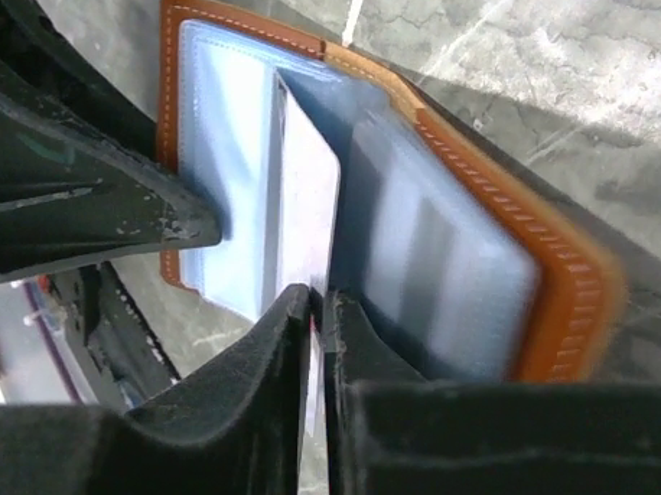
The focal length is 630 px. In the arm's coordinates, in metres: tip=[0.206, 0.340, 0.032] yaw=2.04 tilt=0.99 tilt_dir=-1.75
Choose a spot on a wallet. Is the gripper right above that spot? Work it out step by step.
Wallet: pixel (368, 208)
Going straight down, the gripper lands at: (391, 273)
Error right in the image ≈ 0.001 m
Error up in the image ≈ 0.020 m
Image right, in the arm's axes = (cos(yaw), sin(yaw)) = (cos(2.04), sin(2.04)) = (-0.452, 0.892)
Image up, in the arm's axes = (-sin(yaw), cos(yaw)) = (-0.892, -0.452)
Move = error right * image right + error up * image up = 0.001 * (-0.452, 0.892) + 0.020 * (-0.892, -0.452) = (-0.018, -0.008) m
Target = tip + move = (0.206, 0.340) + (-0.018, -0.008) = (0.188, 0.332) m
Length of the move = sqrt((-0.018)^2 + (-0.008)^2) = 0.01970 m
Lined up (within 0.02 m)? 0.01970 < 0.02, so yes
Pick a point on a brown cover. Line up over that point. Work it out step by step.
Brown cover: pixel (580, 296)
Going straight down, the gripper lands at: (391, 273)
Error right in the image ≈ 0.058 m
Error up in the image ≈ 0.018 m (as if seen from straight overhead; perspective puts the point's pixel below the landing spot)
Image right, in the arm's axes = (cos(yaw), sin(yaw)) = (cos(2.04), sin(2.04)) = (-0.452, 0.892)
Image up, in the arm's axes = (-sin(yaw), cos(yaw)) = (-0.892, -0.452)
Move = error right * image right + error up * image up = 0.058 * (-0.452, 0.892) + 0.018 * (-0.892, -0.452) = (-0.042, 0.044) m
Target = tip + move = (0.206, 0.340) + (-0.042, 0.044) = (0.164, 0.384) m
Length of the move = sqrt((-0.042)^2 + 0.044^2) = 0.061 m
Lined up before the move (within 0.02 m)? 0.061 >= 0.02, so no
